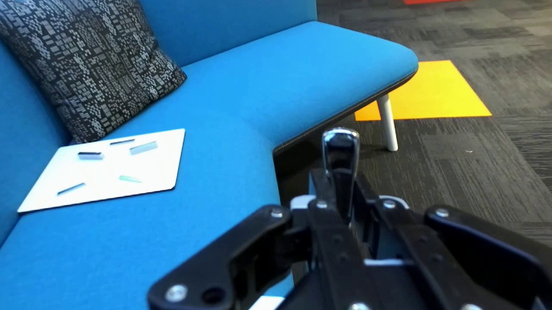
Q: Estimate the camera's range to the patterned cushion @ <92, 64>. Round it. Tell me briefly.
A: Roughly 77 centimetres from the viewpoint.
Q: I'm trying to tell which is farther from the camera, the blue sofa @ <233, 172> or the spot at pixel <428, 134>. Tell me briefly.
A: That would be the spot at pixel <428, 134>.
Q: Which has the larger distance to the camera, the spot at pixel <482, 64> or the white board @ <111, 167>? Tell me briefly.
A: The spot at pixel <482, 64> is deeper.
Q: Which is the more distant of the spot at pixel <199, 277> and the spot at pixel <127, 219>? Tell me briefly.
A: The spot at pixel <127, 219> is further away.
Q: From where this photo was taken, how far away is the spot at pixel <523, 51>? Round it. Tell me briefly.
A: It's roughly 195 centimetres from the lens.
